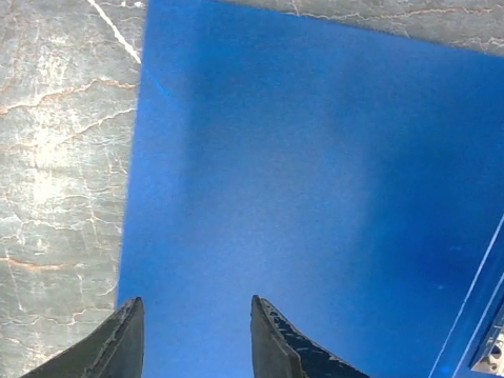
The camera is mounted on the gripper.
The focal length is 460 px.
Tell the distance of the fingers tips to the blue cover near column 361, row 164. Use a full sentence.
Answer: Measured at the fingertips, my distance to the blue cover near column 361, row 164 is 165 millimeters.
